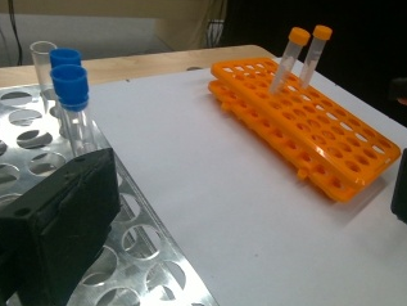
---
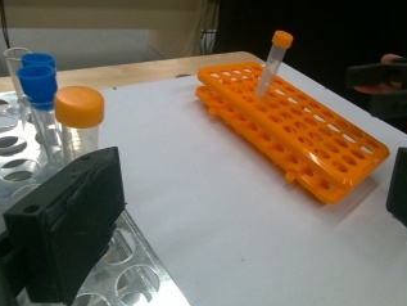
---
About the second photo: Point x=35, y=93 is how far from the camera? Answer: approximately 14.3cm
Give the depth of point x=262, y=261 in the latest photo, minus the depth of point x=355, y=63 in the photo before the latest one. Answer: -84.0cm
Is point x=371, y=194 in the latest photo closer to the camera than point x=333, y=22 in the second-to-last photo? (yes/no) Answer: yes
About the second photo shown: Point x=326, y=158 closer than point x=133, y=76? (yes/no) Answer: yes
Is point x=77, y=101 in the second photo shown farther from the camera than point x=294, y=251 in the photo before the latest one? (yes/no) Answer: no
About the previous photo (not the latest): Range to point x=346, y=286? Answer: approximately 22.7cm
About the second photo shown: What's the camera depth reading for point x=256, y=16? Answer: approximately 136.3cm
